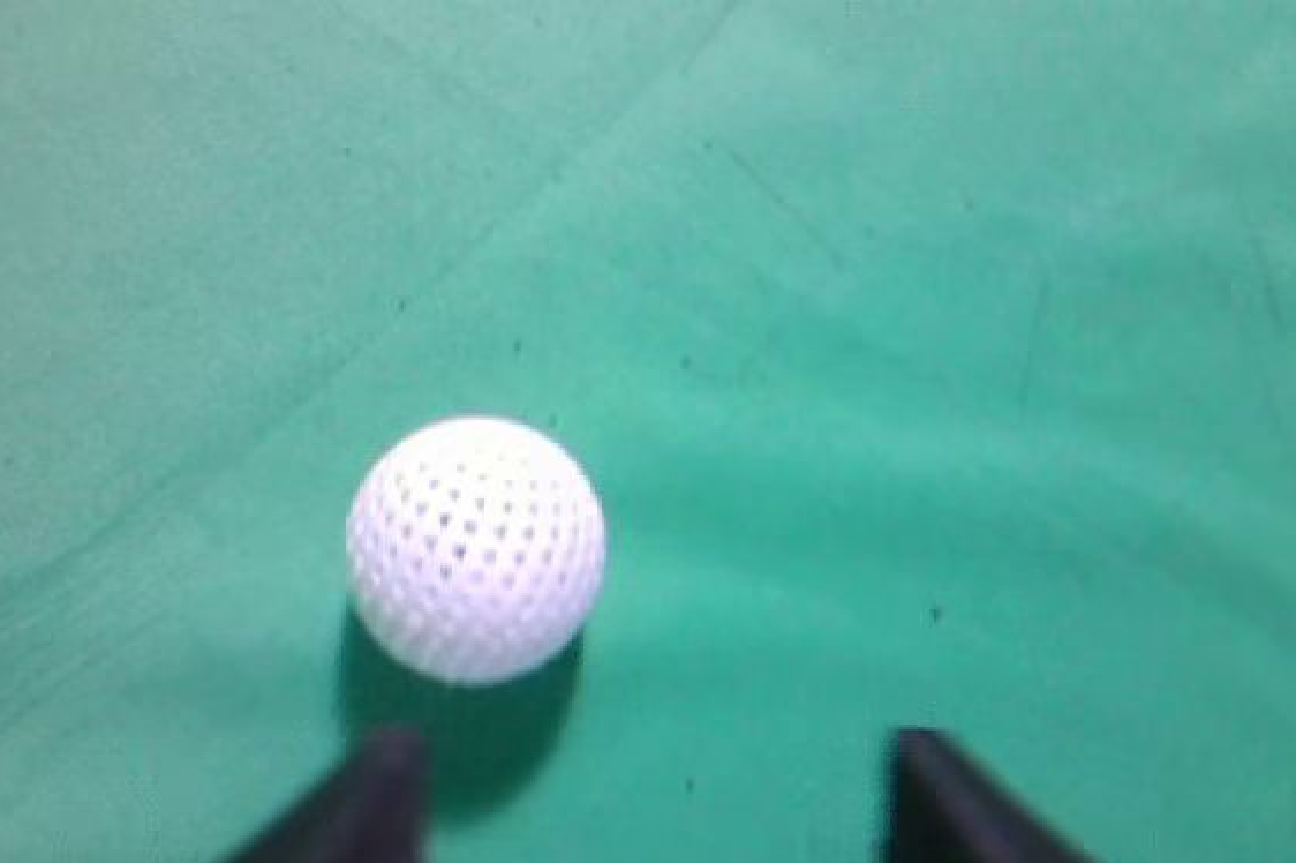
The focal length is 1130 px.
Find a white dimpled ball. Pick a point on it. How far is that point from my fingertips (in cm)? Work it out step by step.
Where the fingertips would meet: at (662, 814), depth ≈ 12.0 cm
White dimpled ball: at (473, 536), depth ≈ 15.1 cm
Forward = object depth − fingertip depth = 15.1 − 12.0 = 3.1 cm
Right of the fingertips ≈ -2.5 cm
Down from the fingertips ≈ -2.9 cm
Total distance = √(forward² + right² + down²) = √(3.1² + (-2.5)² + (-2.9)²) = 4.9 cm
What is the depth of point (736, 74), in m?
0.21
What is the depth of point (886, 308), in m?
0.20
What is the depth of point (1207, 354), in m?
0.21
